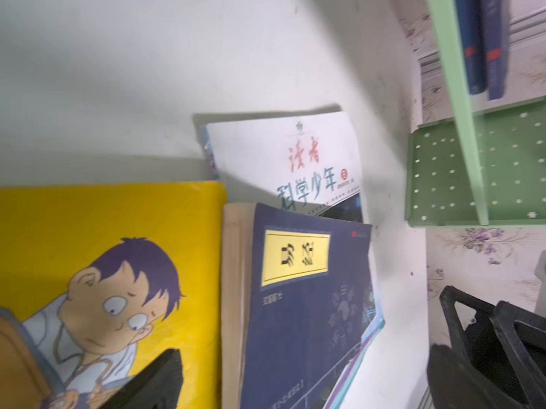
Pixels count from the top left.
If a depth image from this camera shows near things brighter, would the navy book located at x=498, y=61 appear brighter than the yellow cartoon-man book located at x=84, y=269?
no
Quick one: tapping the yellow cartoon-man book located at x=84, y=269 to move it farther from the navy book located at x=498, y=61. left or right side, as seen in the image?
right
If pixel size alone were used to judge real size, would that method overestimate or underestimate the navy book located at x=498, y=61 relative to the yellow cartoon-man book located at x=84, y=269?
underestimate
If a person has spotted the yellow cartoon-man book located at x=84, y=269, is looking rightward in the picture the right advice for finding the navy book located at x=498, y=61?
yes
